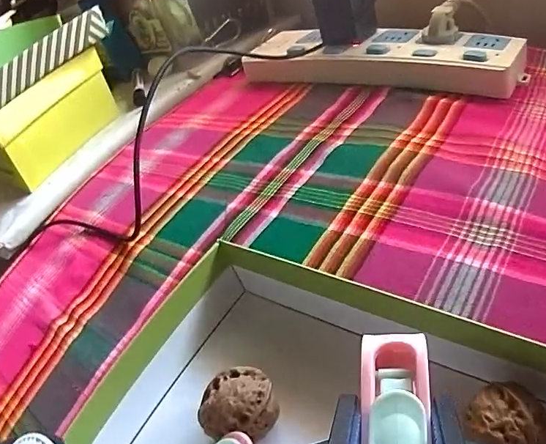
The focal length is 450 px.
closer: the point at (375,73) or the point at (362,275): the point at (362,275)
lens-to-power strip at (385,57) distance: 33.5 centimetres
estimated depth of the point at (486,183): 22.6 centimetres
measured depth of the point at (132,306): 24.8 centimetres
the point at (326,124) camera distance: 32.7 centimetres
camera range to the point at (252,205): 27.6 centimetres
range to the point at (98,3): 52.7 centimetres
measured distance the power strip at (385,57) to the point at (326,124): 7.6 centimetres
